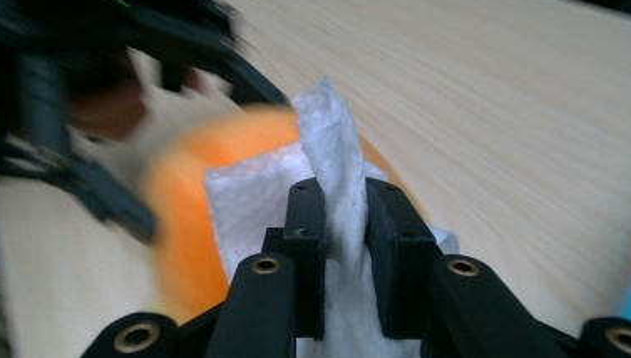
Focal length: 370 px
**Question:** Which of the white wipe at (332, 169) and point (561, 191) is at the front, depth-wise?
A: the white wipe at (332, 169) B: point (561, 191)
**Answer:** A

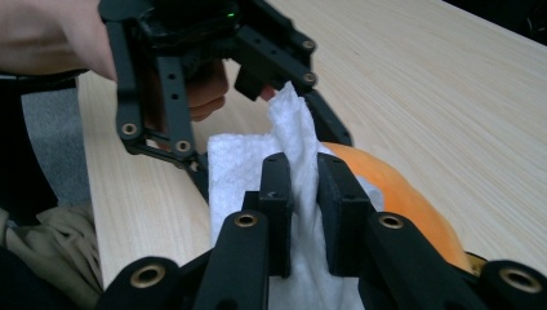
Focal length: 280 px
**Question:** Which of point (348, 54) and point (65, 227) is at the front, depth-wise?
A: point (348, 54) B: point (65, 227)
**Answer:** B

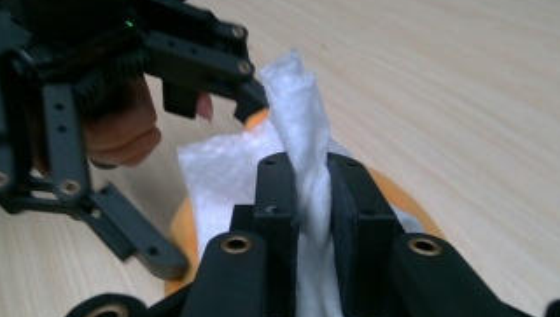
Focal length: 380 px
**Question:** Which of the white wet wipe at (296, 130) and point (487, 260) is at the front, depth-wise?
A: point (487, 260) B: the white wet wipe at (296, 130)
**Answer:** B

